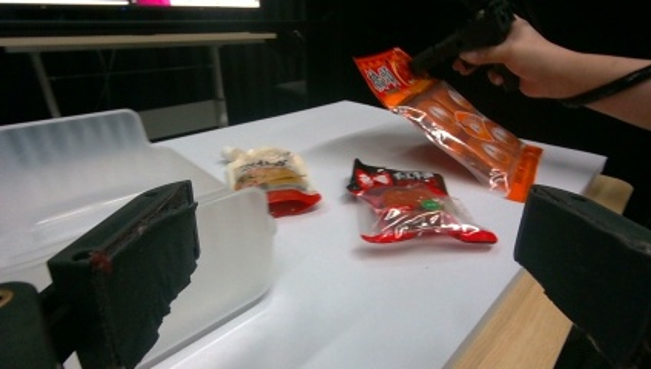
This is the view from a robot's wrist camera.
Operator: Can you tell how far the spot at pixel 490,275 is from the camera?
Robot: 25.3 cm
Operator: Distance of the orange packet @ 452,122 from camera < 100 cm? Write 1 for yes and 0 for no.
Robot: 1
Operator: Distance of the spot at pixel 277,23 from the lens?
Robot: 139.1 cm
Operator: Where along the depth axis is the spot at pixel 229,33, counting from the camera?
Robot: 128.6 cm
